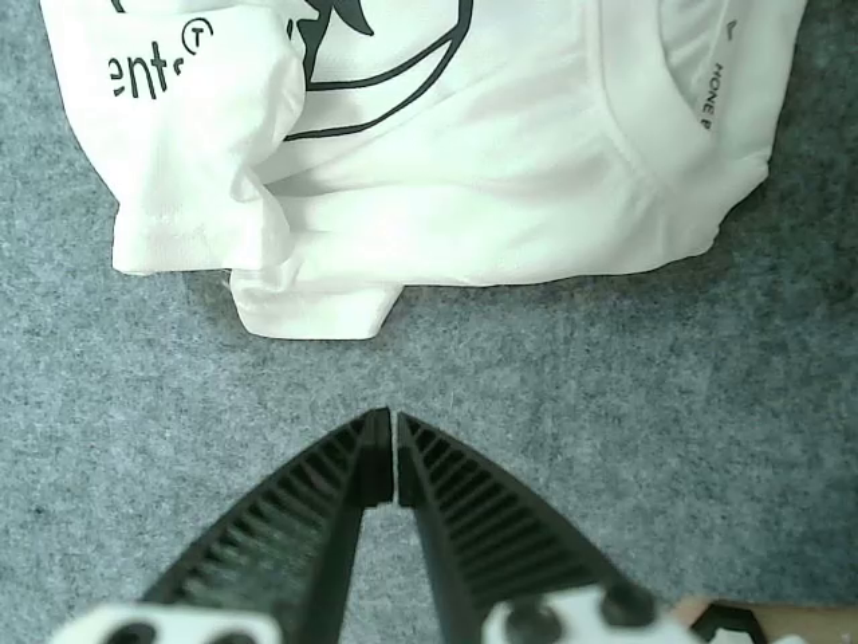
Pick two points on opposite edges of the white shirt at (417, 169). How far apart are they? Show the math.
True span ≈ 23.3 cm
Edge pixels: (95, 169), (767, 169)
Span in the image = 767 − 95 = 672 px
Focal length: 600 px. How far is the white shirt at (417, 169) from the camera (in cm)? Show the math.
Distance from the camera = focal length × true span / span in the image = 600 × 23.3 / 672 = 20.8 cm
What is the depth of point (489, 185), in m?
0.19
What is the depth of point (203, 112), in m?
0.18
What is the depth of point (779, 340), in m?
0.19
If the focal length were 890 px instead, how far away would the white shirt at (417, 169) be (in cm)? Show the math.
Distance from the camera = focal length × true span / span in the image = 890 × 23.3 / 672 = 30.9 cm
